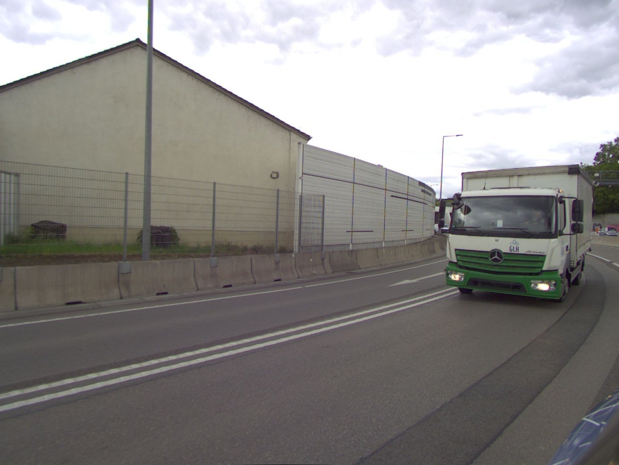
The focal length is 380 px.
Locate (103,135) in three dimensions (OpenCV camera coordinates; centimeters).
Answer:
(-869, -394, 1571)

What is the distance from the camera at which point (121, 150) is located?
52.0 ft

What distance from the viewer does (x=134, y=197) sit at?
52.4 feet

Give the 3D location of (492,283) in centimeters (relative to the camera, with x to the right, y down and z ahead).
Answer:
(412, 110, 895)

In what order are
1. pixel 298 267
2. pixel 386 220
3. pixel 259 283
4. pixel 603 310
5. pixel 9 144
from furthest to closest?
pixel 386 220
pixel 9 144
pixel 298 267
pixel 259 283
pixel 603 310

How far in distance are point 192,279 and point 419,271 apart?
8.88m

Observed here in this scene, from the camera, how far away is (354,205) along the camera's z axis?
18.6 m

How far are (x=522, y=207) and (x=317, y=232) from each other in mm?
8122

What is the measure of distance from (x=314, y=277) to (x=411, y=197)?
1464cm

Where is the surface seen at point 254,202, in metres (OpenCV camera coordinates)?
(-2.50, -1.32, 17.28)

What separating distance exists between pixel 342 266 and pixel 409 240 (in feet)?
38.7

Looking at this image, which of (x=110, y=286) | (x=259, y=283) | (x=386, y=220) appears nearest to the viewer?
(x=110, y=286)

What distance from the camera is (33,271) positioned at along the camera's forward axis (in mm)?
7631

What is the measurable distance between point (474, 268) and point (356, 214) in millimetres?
9922

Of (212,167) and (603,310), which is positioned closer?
(603,310)

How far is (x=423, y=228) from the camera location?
96.1 feet

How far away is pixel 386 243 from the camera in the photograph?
22193mm

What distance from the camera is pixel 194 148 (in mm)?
16556

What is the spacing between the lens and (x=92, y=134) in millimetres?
15584

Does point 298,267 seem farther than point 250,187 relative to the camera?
No

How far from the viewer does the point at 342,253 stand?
1561 cm

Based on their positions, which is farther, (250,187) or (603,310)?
(250,187)

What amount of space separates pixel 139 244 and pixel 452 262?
11.2 metres
